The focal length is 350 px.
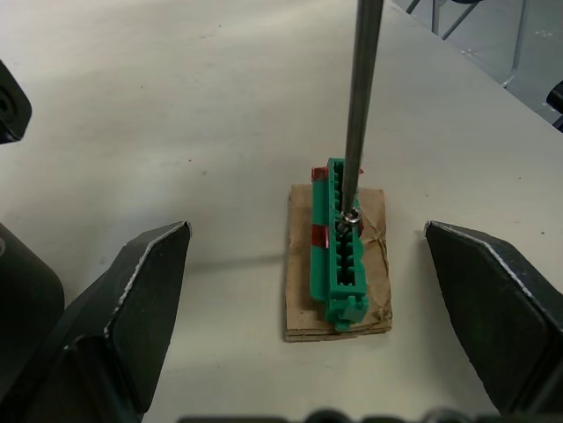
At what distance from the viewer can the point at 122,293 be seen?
0.205 feet

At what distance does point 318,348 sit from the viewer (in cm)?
8.7

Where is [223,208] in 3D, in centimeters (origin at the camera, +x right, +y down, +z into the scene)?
(-1.9, -0.1, 11.5)

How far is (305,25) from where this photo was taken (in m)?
0.194

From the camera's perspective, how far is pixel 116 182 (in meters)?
0.124

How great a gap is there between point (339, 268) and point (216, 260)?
0.126ft

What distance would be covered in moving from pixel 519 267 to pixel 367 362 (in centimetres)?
4.0

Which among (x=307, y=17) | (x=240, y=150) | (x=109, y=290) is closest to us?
(x=109, y=290)

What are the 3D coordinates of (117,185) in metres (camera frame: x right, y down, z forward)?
(-0.058, -0.009, 0.123)

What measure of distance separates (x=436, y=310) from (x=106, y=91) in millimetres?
166

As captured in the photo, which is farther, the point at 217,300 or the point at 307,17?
the point at 307,17

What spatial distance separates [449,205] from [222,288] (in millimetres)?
76

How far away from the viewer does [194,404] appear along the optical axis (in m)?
0.079

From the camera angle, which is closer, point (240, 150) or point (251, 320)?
point (251, 320)

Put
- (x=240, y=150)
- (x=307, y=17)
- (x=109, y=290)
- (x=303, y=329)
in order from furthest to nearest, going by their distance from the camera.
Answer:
(x=307, y=17) > (x=240, y=150) > (x=303, y=329) > (x=109, y=290)

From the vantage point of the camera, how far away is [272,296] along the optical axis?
9.5cm

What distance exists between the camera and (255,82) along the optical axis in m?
0.161

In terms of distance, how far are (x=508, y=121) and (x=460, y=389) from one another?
10.7 centimetres

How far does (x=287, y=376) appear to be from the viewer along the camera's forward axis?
0.083 metres

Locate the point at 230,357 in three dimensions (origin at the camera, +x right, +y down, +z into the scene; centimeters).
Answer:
(-1.3, 3.6, 8.6)

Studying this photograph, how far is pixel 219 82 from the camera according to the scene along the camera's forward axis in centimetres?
16.3

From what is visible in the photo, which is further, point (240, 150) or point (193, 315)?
point (240, 150)

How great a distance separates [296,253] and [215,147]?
5.8cm
